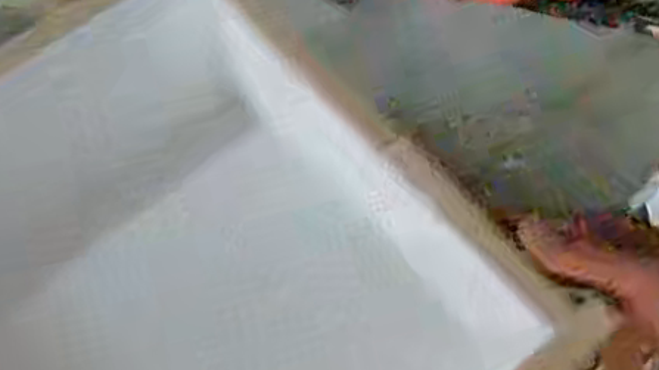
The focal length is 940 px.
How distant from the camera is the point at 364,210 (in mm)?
627

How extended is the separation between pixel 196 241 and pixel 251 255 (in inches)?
1.44

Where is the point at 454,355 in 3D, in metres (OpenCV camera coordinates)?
(0.080, 0.110, 0.607)

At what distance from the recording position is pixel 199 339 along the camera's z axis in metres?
0.603

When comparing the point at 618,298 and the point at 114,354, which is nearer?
the point at 618,298

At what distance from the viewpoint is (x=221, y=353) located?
1.983ft

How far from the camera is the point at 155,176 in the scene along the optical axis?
1.995 feet

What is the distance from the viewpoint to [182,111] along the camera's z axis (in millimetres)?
615

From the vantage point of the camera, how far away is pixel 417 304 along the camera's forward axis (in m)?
0.618

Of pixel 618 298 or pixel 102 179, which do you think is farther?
pixel 102 179

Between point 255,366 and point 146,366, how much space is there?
0.068m

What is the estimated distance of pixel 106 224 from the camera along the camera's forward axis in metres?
0.595

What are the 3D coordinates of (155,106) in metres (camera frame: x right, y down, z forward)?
(-0.111, -0.050, 0.610)

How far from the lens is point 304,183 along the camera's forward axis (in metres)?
0.627

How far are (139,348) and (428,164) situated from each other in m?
0.220

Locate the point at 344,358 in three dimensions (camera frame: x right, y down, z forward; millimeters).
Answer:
(10, 112, 613)

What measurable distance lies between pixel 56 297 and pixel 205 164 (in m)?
0.123

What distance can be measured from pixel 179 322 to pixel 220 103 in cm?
14.2

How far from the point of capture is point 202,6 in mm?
614

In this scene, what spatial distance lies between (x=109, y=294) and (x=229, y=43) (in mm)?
176
